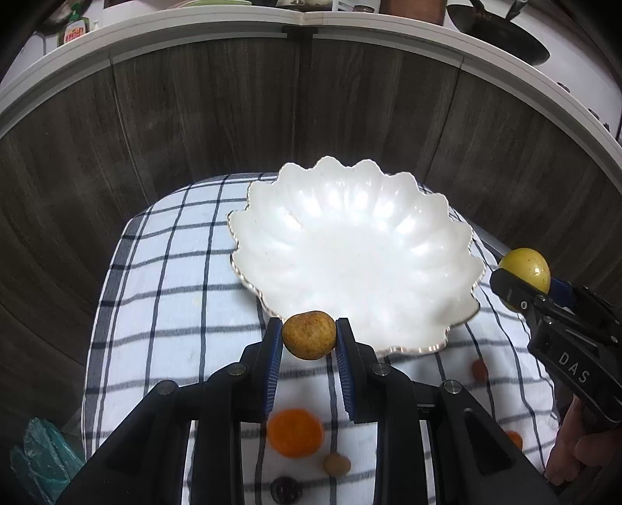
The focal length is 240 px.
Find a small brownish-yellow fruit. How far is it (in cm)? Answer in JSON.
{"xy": [310, 333], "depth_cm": 10.7}
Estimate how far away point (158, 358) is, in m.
0.20
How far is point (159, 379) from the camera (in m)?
0.18
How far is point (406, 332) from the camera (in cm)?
21.8
